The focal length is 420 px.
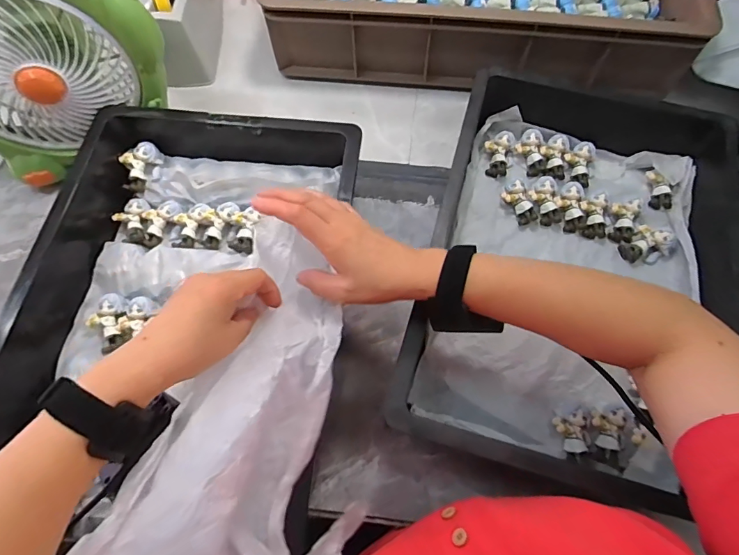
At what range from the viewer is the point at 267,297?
37.8 centimetres

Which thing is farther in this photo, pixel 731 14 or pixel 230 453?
pixel 731 14

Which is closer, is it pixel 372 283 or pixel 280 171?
pixel 372 283

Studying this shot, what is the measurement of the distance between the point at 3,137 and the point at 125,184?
0.417 ft

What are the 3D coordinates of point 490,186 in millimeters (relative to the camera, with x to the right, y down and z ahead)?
(159, -119, 549)

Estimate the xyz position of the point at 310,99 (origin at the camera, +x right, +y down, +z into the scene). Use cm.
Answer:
(-8.6, -26.2, 62.8)

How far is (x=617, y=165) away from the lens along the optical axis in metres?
0.534

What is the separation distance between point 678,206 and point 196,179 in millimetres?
576

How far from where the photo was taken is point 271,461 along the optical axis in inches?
13.33

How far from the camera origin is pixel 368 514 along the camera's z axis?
410mm

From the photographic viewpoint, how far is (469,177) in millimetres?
543

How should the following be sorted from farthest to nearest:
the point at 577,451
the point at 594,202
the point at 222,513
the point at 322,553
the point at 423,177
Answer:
1. the point at 423,177
2. the point at 594,202
3. the point at 577,451
4. the point at 322,553
5. the point at 222,513

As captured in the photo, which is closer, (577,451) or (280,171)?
(577,451)

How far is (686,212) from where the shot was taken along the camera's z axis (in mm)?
471

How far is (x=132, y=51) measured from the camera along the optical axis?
464mm

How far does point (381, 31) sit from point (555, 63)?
23.5 cm

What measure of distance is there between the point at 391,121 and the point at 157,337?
442 millimetres

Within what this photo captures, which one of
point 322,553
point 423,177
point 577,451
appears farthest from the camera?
point 423,177

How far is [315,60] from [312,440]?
1.667 ft

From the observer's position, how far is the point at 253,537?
0.314m

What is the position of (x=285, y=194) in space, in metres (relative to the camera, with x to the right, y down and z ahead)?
(-0.072, -0.072, 0.371)

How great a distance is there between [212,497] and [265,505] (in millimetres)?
78

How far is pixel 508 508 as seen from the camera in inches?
11.98
